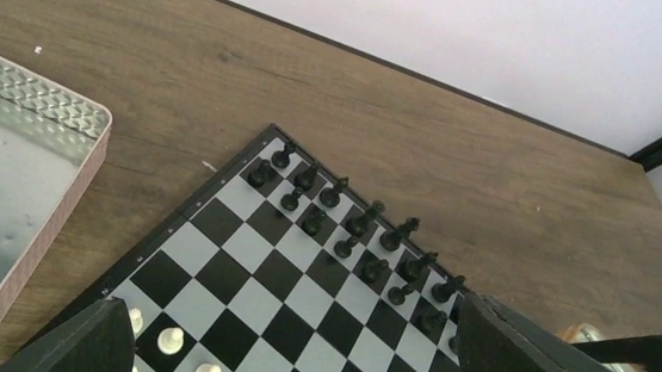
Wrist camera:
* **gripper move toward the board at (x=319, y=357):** Right by 0.02 m, down by 0.21 m, forward by 0.18 m.
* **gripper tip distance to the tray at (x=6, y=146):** 0.33 m.
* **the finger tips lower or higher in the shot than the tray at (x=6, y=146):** Lower.
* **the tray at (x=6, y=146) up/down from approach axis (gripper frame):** Down by 0.07 m.
